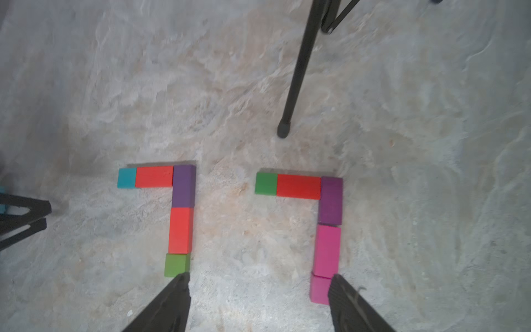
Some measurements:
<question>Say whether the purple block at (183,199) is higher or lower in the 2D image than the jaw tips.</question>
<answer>higher</answer>
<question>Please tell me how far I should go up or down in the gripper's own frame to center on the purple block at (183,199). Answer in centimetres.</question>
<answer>6.7cm down</answer>
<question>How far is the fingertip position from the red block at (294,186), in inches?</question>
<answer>6.9in</answer>
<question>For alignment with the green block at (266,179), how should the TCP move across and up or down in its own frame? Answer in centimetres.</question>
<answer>0.9cm to the right, 3.7cm down</answer>
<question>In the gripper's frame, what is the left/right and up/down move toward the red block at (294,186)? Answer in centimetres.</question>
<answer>4.8cm to the right, 4.2cm down</answer>
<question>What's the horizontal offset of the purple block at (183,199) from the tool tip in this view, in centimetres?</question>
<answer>11.3cm to the left</answer>
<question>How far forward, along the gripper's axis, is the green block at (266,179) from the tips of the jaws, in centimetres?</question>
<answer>17.2cm</answer>
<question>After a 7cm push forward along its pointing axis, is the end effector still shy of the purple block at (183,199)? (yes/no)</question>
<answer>yes</answer>
